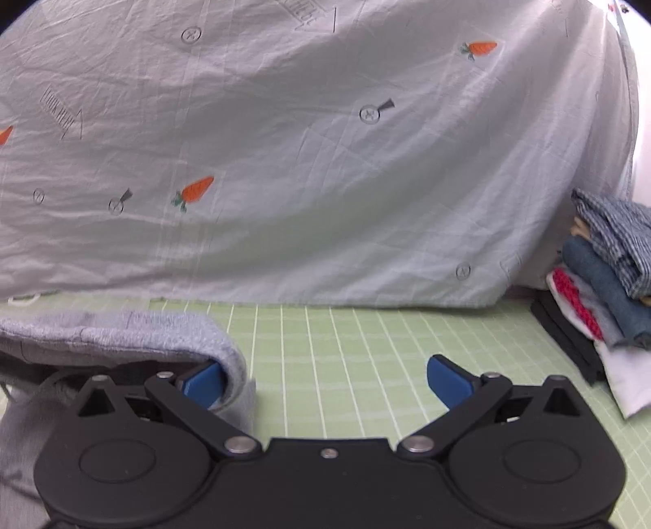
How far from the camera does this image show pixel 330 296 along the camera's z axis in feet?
1.556

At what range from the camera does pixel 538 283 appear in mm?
519

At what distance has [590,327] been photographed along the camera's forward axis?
36.3 cm

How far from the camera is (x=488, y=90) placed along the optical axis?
34.5 centimetres

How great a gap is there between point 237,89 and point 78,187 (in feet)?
1.001

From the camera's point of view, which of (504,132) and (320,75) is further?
(504,132)

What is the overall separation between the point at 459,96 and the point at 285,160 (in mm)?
274

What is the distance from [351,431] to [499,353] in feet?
0.905

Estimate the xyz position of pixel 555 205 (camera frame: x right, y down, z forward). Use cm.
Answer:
(38.3, -13.2, 40.2)

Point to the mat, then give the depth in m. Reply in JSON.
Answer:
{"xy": [346, 358], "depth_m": 0.374}

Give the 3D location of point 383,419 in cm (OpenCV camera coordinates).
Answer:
(5.5, 14.3, 29.1)

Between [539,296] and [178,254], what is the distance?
67.6 cm

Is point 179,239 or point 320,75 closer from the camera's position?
point 320,75

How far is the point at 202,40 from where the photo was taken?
288mm

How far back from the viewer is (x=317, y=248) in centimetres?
45.5

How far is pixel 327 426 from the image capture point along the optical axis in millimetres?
278

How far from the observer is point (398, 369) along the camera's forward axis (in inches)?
14.34
